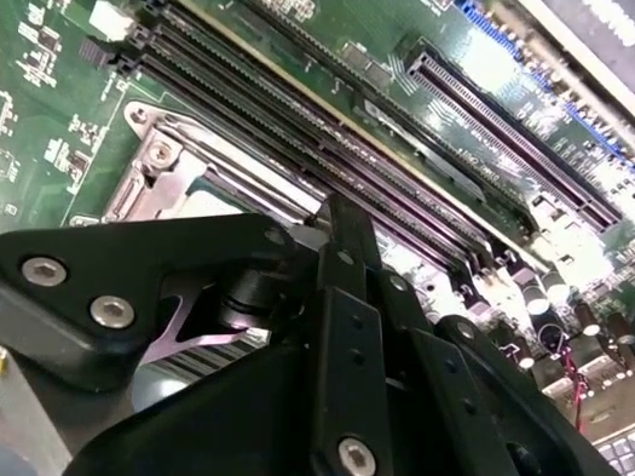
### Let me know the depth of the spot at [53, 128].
163 millimetres.

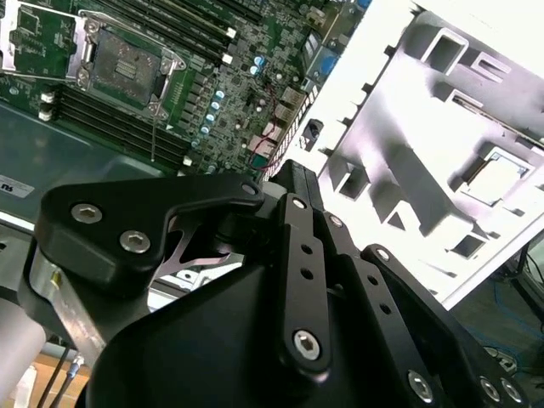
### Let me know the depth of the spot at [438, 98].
335 millimetres.

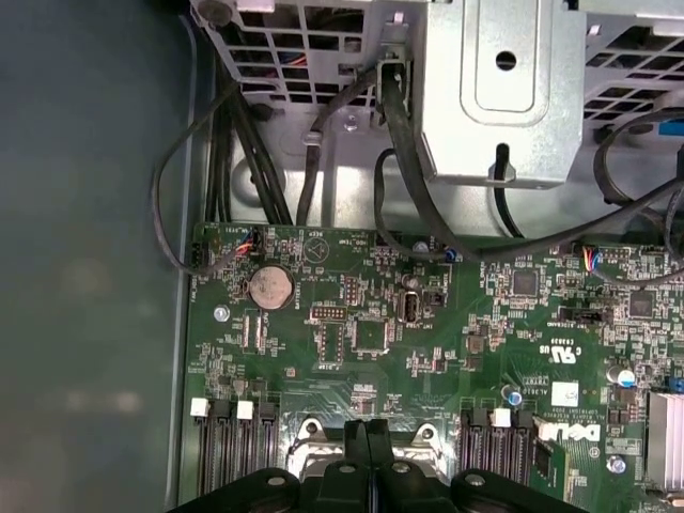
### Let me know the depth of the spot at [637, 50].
149 millimetres.

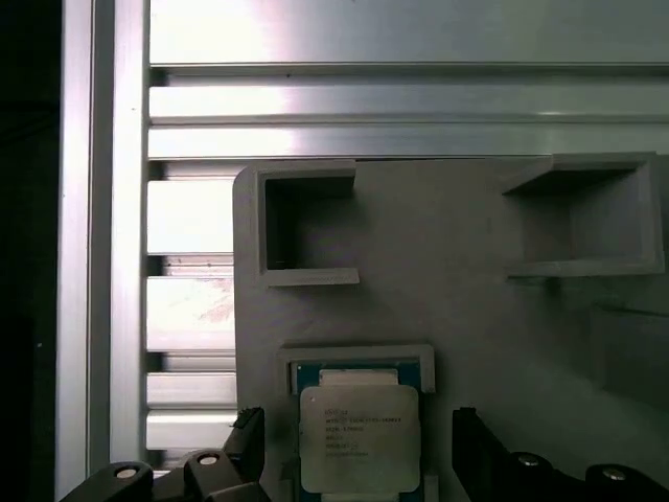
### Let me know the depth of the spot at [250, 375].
162 millimetres.

